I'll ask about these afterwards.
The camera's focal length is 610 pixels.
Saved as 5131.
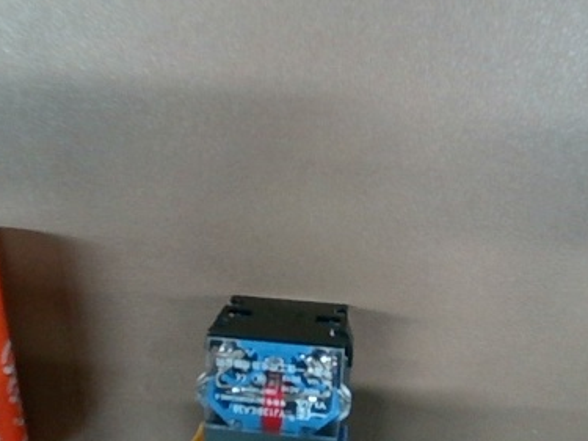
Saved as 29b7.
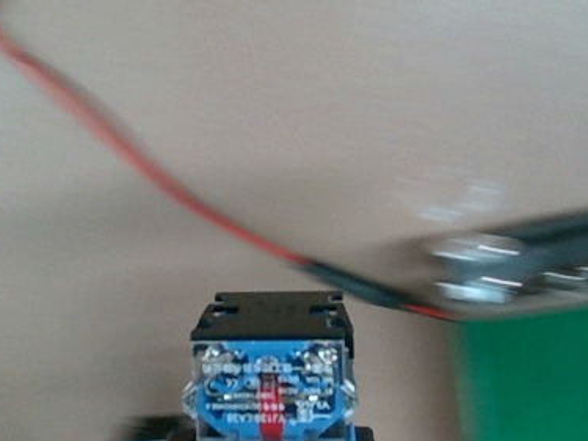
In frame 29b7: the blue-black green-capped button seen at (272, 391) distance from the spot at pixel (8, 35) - 242 mm
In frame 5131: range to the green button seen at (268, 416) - 143 mm
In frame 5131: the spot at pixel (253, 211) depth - 161 mm
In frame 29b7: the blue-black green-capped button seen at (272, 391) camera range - 133 mm
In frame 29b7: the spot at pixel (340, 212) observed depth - 298 mm
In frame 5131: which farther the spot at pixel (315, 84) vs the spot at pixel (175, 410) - the spot at pixel (175, 410)
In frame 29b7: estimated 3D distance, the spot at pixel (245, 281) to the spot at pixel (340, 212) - 60 mm
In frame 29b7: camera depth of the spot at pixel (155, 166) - 300 mm
